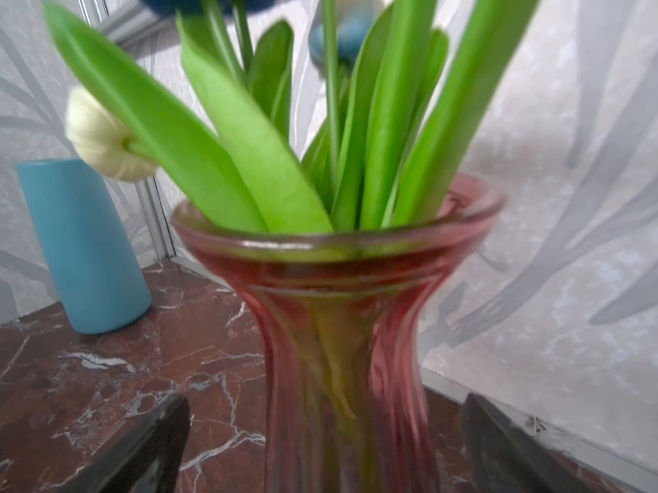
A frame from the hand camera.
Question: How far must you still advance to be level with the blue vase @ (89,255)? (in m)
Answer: 0.243 m

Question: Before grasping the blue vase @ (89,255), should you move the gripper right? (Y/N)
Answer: N

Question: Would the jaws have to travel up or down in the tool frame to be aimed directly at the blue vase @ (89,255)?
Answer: down

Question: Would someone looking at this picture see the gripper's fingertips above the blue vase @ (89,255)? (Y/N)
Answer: N

